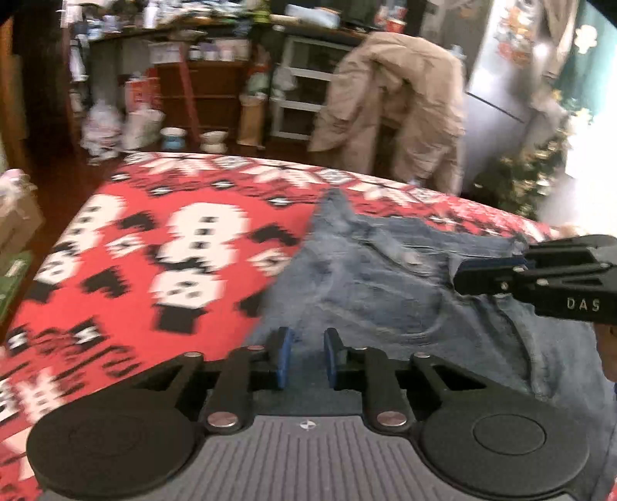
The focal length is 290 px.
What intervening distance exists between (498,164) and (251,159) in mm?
1557

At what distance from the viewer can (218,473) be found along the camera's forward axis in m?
0.04

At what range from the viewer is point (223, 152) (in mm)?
1392

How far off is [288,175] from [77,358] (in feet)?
0.95

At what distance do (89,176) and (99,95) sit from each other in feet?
2.68

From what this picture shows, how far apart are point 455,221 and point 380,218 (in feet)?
0.42

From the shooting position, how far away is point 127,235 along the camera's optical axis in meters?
0.22

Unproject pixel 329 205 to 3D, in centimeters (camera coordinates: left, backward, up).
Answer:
(-1.9, -25.0, 5.6)

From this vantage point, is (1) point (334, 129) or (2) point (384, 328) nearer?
(2) point (384, 328)

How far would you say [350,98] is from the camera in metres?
0.83

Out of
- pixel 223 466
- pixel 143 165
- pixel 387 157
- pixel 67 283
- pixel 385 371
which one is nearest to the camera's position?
pixel 223 466

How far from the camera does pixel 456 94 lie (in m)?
0.72

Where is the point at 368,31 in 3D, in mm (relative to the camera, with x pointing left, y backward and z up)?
(-346, -1217, 1379)

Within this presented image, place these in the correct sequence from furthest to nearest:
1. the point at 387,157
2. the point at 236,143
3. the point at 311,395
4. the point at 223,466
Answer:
the point at 236,143
the point at 387,157
the point at 311,395
the point at 223,466

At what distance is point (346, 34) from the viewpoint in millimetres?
986

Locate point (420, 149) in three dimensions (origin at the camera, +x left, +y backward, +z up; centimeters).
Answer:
(-38.8, -88.4, 41.4)

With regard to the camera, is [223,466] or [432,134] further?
[432,134]

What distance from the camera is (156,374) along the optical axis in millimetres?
77

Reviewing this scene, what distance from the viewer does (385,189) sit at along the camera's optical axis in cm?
35.9

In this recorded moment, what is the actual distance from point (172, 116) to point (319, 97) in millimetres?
846

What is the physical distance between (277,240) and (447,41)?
1.79 m

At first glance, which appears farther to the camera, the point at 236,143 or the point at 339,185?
the point at 236,143

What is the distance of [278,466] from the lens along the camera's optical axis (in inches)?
1.80
